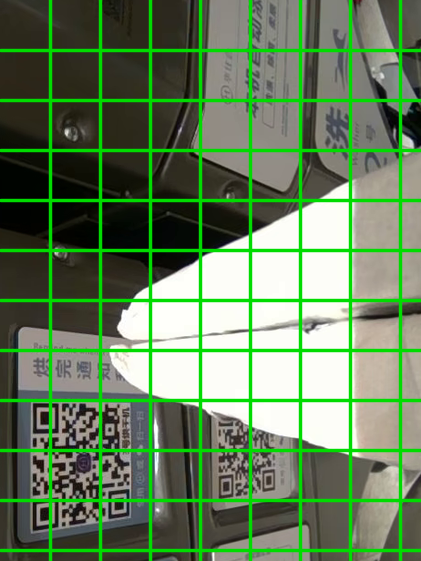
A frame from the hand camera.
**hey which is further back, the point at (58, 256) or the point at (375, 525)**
the point at (375, 525)

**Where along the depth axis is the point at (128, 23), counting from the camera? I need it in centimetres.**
about 34.9 centimetres

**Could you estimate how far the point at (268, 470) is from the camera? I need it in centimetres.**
about 39.5 centimetres

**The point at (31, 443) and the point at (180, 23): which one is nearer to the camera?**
the point at (31, 443)

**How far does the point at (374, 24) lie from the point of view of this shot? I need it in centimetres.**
about 60.4 centimetres

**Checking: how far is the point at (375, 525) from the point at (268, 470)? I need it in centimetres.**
about 18.0 centimetres

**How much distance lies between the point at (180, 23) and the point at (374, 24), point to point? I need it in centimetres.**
about 28.8 centimetres

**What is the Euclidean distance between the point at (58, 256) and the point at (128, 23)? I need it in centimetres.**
about 13.1 centimetres

